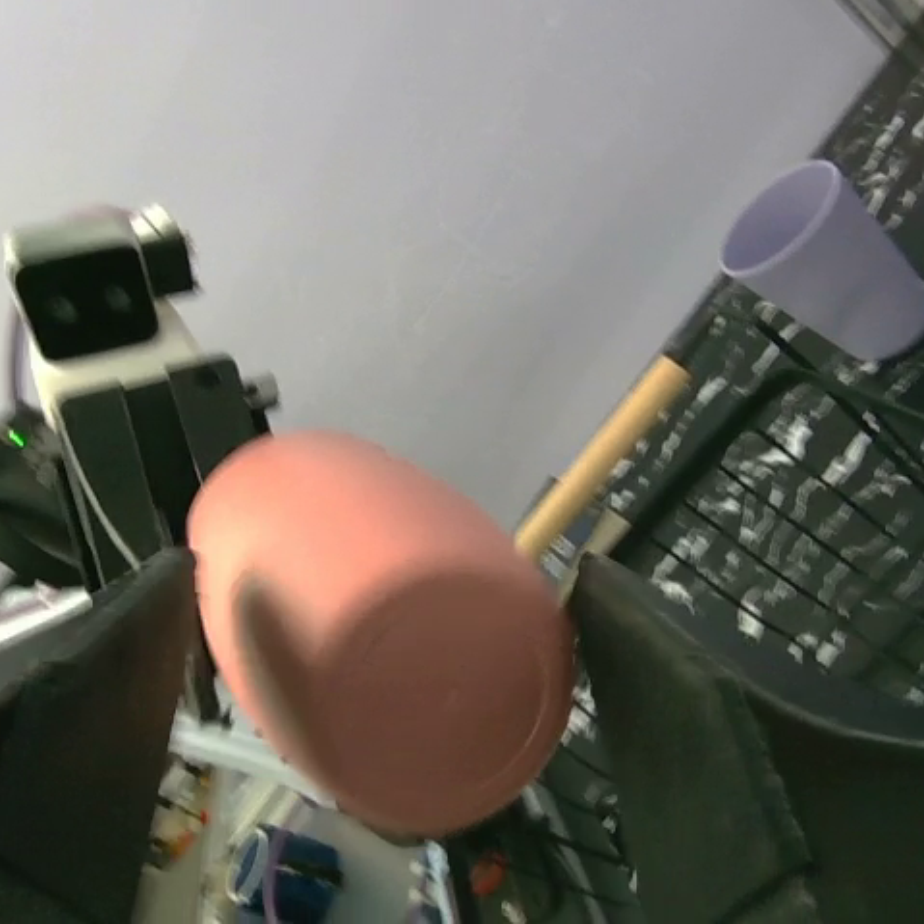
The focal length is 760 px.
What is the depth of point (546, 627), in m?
0.13
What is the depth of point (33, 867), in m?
0.08
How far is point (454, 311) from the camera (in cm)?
76.9
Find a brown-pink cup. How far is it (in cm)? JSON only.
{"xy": [392, 645], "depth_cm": 12.4}
